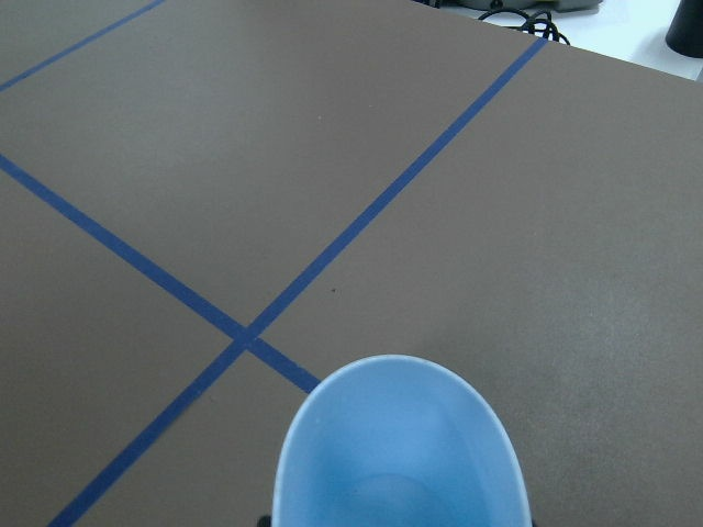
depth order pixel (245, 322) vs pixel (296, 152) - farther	Pixel (296, 152).
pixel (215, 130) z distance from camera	42.4 cm.
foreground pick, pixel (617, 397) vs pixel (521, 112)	Pixel (617, 397).
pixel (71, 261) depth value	34.5 cm.
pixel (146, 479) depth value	25.3 cm.
